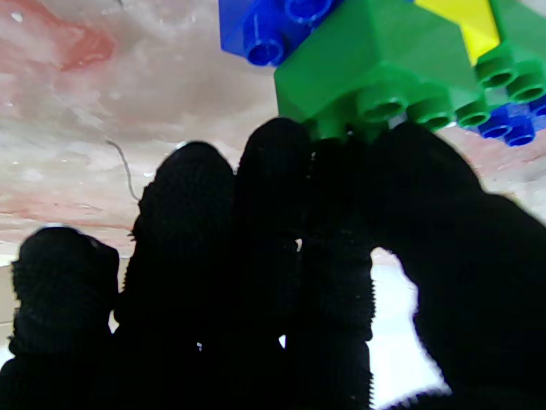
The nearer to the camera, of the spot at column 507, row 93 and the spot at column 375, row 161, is the spot at column 375, row 161.
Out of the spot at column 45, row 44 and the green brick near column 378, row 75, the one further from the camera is the spot at column 45, row 44.
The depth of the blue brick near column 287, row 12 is 8.5 centimeters.
